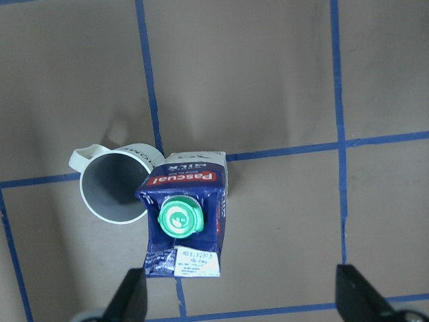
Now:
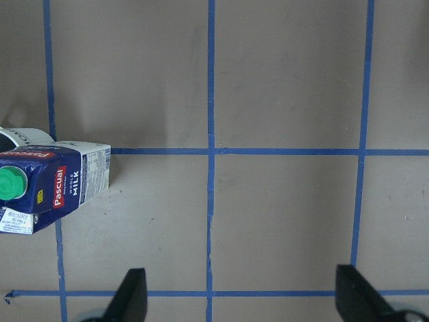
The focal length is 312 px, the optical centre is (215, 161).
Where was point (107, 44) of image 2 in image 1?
[212, 36]
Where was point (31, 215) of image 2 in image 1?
[216, 253]
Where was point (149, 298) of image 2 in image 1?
[280, 315]
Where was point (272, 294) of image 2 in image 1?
[419, 298]
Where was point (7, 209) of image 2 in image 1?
[179, 248]
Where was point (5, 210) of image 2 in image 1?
[177, 249]
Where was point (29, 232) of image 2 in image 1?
[217, 274]
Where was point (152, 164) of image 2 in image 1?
[273, 167]
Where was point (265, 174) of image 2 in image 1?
[406, 163]
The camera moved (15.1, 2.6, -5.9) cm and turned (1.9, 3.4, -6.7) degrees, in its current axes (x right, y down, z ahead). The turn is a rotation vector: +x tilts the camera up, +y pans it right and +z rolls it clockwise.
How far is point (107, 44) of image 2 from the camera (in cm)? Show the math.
Same point in image 1: (212, 36)
Lens distortion: small
Corrected for the turn = (212, 36) rotated by (-1.9, -3.4, 6.7) degrees = (208, 47)
Disparity in x = 208 - 107 = 101 px
Pixels from centre = 208 - 215 = -7 px
Depth = (focal length * move right - pixels from centre * move ahead) / disparity = (312 * 15.1 - (-7) * (-5.9)) / 101 = (4711.2 - 41.3) / 101 = 4669.9 / 101 = 46.2 cm
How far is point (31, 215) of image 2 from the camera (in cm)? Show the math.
Same point in image 1: (216, 253)
Lens distortion: small
Corrected for the turn = (216, 253) rotated by (-1.9, -3.4, 6.7) degrees = (186, 263)
Disparity in x = 186 - 31 = 155 px
Pixels from centre = 186 - 215 = -29 px
Depth = (focal length * move right - pixels from centre * move ahead) / disparity = (312 * 15.1 - (-29) * (-5.9)) / 155 = (4711.2 - 171.1) / 155 = 4540.1 / 155 = 29.3 cm
